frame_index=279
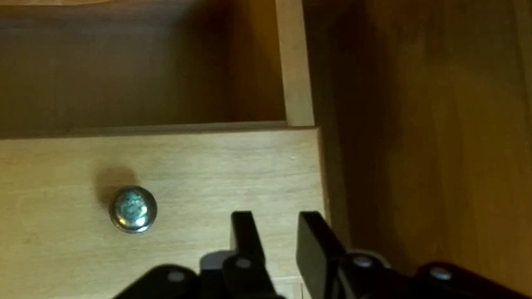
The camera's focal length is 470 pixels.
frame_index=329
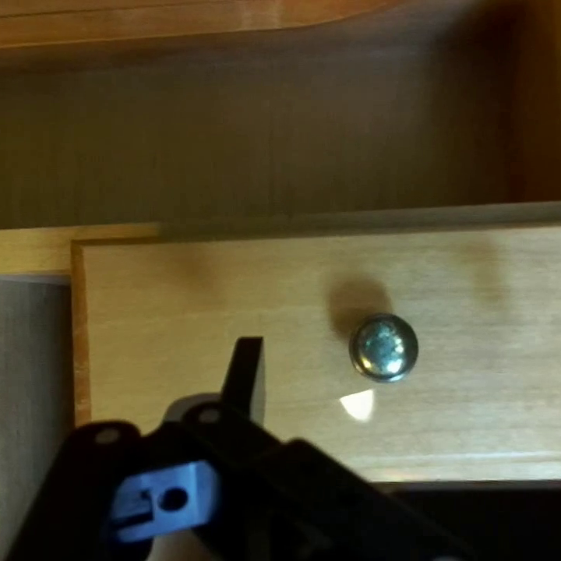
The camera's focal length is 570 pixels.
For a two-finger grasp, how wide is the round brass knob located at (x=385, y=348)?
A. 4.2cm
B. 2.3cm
B. 2.3cm
